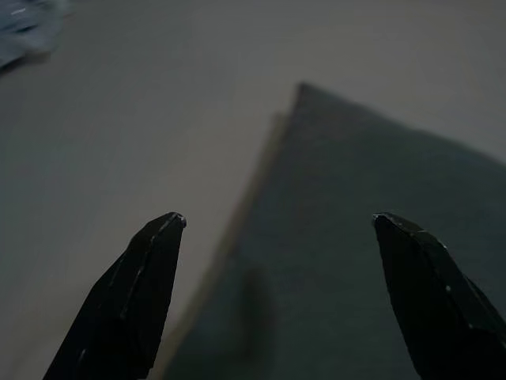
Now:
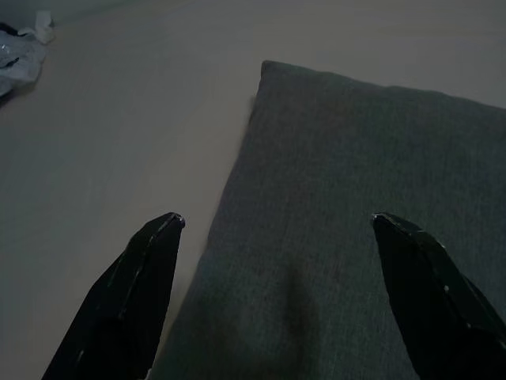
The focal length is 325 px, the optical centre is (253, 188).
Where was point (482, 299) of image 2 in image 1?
on the gripper
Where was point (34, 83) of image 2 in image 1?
[49, 54]
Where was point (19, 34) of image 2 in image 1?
[36, 2]
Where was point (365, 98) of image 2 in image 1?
[395, 136]
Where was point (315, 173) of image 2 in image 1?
[345, 201]
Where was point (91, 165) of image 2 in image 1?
[102, 150]
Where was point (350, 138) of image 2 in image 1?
[379, 173]
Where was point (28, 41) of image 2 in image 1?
[43, 10]
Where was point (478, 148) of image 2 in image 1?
[496, 203]
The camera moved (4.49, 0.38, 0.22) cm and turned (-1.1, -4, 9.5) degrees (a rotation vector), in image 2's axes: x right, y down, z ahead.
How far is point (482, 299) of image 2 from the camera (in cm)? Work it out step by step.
Match in image 1: it moves with the camera, so can't triangulate
Depth by eye ≈ 6.8 cm
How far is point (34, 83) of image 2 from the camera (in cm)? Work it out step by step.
Match in image 1: (49, 54)
Lens distortion: small
Corrected for the turn = (49, 54) rotated by (1.1, 4, -9.5) degrees = (59, 85)
Shift in x = 59 − 34 = 25 px
Pixels from centre = 59 − 253 = -194 px
Depth = (focal length × move right − pixels from centre × move ahead) / shift = (325 × 4.49 − (-194) × 0.22) / 25 = (1459.25 − (-42.68)) / 25 = 1501.93 / 25 = 60.1 cm
